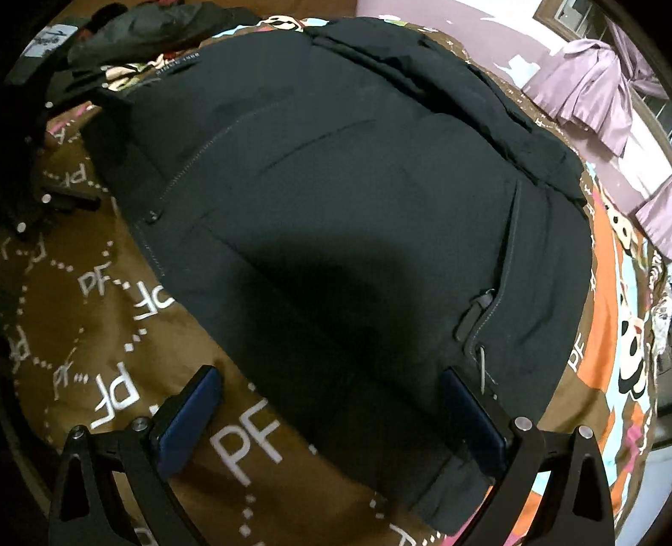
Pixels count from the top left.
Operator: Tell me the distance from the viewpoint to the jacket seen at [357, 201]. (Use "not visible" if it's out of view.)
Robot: Around 152 mm.
